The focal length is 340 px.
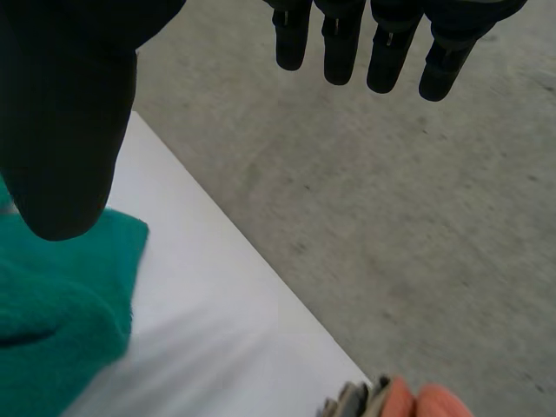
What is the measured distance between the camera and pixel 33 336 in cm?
25.0

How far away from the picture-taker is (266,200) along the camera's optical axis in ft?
2.353

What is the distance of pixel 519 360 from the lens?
55.5 centimetres

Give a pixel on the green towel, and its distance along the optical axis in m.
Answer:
[52, 322], 0.262 m

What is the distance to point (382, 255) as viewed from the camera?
0.634 meters

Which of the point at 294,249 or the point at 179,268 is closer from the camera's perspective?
the point at 179,268

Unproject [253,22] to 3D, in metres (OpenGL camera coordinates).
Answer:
(-0.047, 0.397, -0.735)

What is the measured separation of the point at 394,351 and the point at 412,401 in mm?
291

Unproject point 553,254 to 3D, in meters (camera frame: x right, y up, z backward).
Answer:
(0.446, -0.079, -0.542)

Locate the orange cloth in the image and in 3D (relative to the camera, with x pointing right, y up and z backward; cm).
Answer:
(417, 402), at (14.3, -19.8, -34.1)

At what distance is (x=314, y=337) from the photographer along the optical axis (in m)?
0.601

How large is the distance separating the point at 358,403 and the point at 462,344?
329 mm

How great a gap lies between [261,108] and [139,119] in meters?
0.302

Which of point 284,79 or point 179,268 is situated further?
point 284,79

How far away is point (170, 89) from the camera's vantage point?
2.651 feet

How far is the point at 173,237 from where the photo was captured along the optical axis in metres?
0.503

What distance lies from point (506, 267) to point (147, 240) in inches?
22.31

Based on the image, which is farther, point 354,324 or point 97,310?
point 354,324

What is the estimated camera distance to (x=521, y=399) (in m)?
0.553
